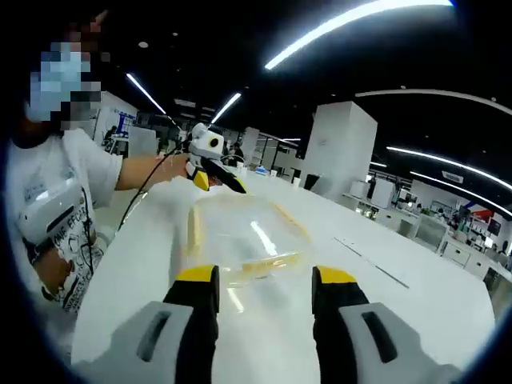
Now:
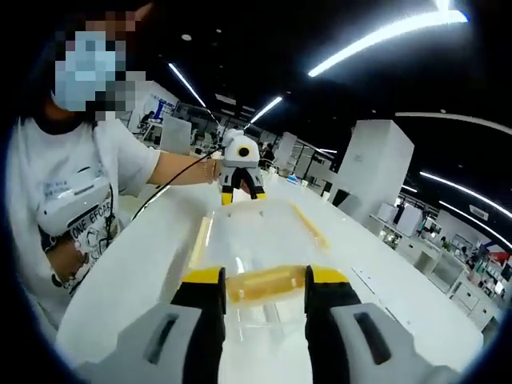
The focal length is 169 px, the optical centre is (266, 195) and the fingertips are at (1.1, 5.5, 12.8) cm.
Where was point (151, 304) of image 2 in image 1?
[146, 301]
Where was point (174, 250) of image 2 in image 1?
[168, 248]
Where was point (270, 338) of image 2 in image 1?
[268, 305]
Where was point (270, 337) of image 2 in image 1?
[268, 304]
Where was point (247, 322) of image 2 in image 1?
[244, 297]
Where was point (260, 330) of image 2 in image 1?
[258, 303]
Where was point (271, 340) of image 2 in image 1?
[269, 306]
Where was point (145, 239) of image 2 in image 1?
[136, 241]
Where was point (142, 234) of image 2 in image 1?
[132, 238]
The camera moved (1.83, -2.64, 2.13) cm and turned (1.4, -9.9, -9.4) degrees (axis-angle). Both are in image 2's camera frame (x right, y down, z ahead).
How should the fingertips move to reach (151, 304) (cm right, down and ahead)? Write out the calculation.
Same point in image 1: (146, 301)
Lens distortion: too large to triangulate
Depth ≈ 13.9 cm
Right of the camera ≈ -14.2 cm
Down from the camera ≈ 13.4 cm
Offset = (right, down, depth) - fingertips = (-14.2, 13.4, 13.9) - (1.1, 5.5, 12.8) = (-15.3, 7.9, 1.1) cm
Would the fingertips close on that exact spot? no
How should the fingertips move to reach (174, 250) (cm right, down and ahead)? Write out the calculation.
Same point in image 1: (168, 248)
Lens distortion: too large to triangulate
Depth ≈ 25.7 cm
Right of the camera ≈ -16.2 cm
Down from the camera ≈ 9.7 cm
Offset = (right, down, depth) - fingertips = (-16.2, 9.7, 25.7) - (1.1, 5.5, 12.8) = (-17.3, 4.2, 12.9) cm
Would the fingertips close on that exact spot? no
